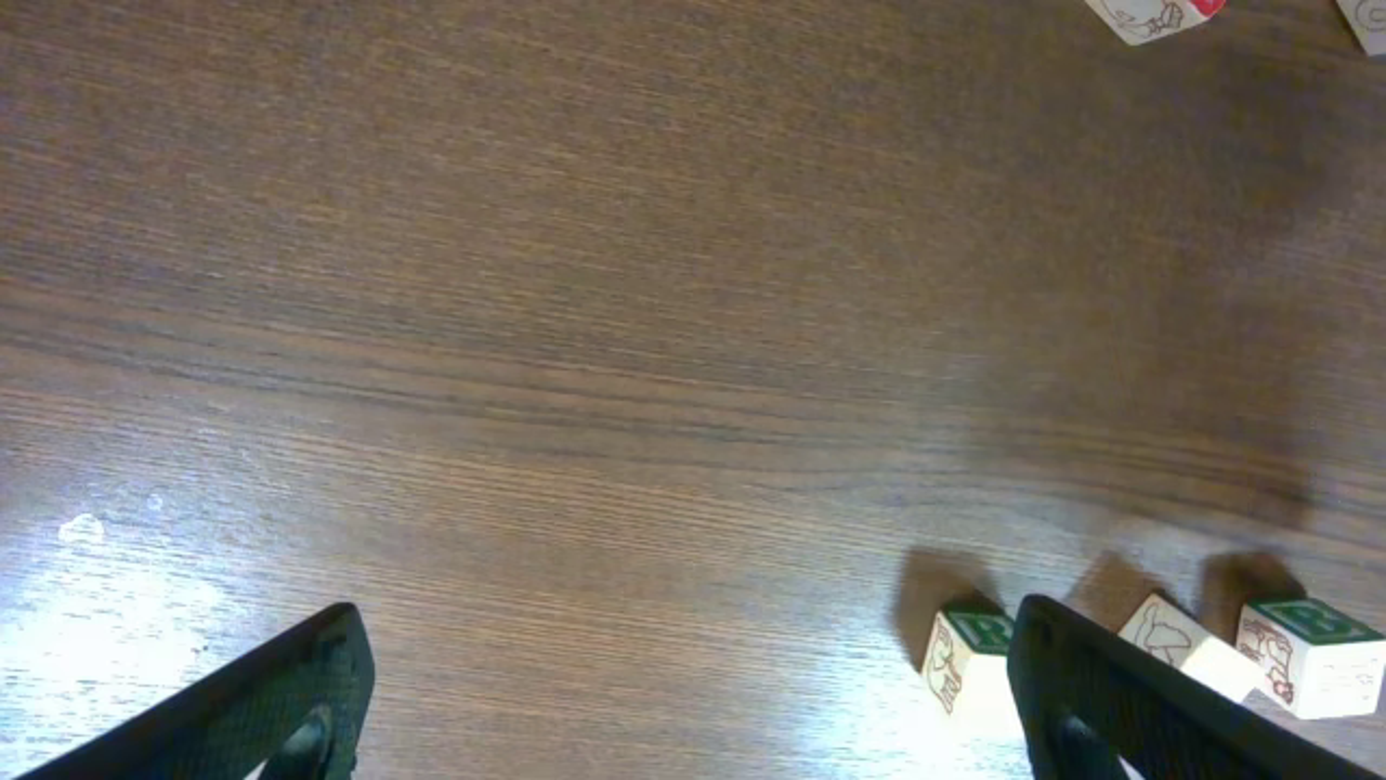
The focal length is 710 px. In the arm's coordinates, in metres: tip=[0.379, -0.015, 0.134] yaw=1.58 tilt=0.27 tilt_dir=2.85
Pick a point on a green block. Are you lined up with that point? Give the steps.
Green block: at (1306, 616)
Going straight down, the gripper lands at: (657, 405)
Gap right in the picture ≈ 0.246 m
Gap up in the picture ≈ -0.082 m
Picture right, in the arm's axes = (cos(yaw), sin(yaw)) = (cos(1.58), sin(1.58)) = (-0.009, 1.000)
Picture up, in the arm's axes = (-sin(yaw), cos(yaw)) = (-1.000, -0.009)
Move = gap right · picture right + gap up · picture up = 0.246 · (-0.009, 1.000) + (-0.082) · (-1.000, -0.009) = (0.080, 0.247) m
Goal = tip + move = (0.379, -0.015) + (0.080, 0.247) = (0.459, 0.232) m
Distance to move = √(0.080² + 0.247²) = 0.260 m
Lined up (within 0.02 m)? 0.260 ≥ 0.02, so no
